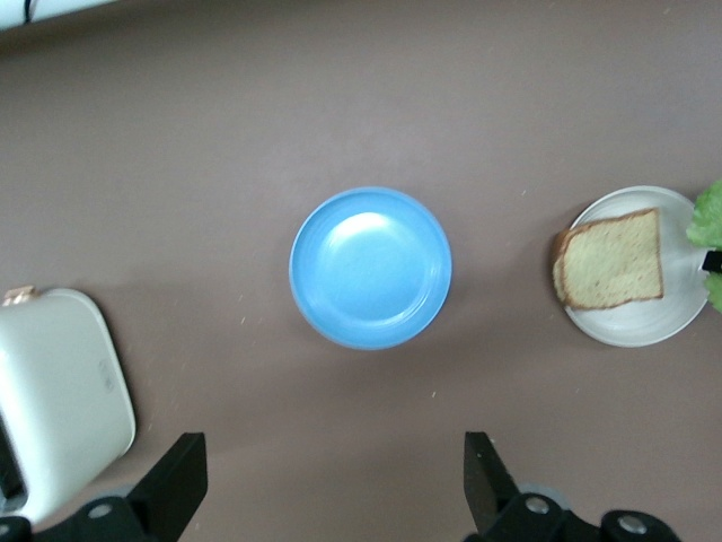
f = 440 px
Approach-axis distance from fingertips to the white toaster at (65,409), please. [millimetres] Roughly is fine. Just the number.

292

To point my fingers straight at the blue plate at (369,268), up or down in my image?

up

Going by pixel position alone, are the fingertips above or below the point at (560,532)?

above

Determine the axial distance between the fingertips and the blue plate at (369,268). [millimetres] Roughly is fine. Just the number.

397

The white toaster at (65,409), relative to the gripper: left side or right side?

left

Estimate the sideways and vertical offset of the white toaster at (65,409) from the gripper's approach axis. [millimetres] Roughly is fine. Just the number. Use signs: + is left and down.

[311, 107]

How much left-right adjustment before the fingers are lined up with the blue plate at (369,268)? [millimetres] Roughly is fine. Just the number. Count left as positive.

-16

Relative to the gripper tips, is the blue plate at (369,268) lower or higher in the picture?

higher

